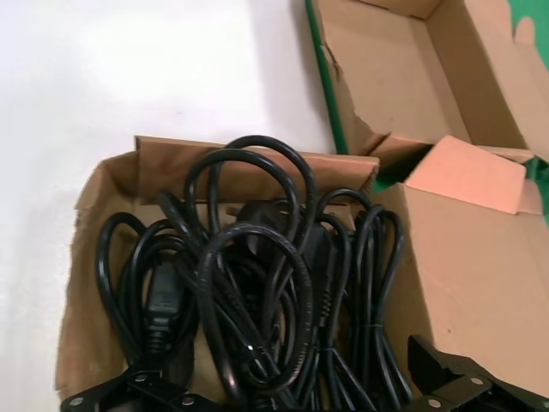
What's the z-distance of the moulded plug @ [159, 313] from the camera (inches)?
7.8 inches
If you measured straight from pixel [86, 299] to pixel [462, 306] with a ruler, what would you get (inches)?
10.3 inches
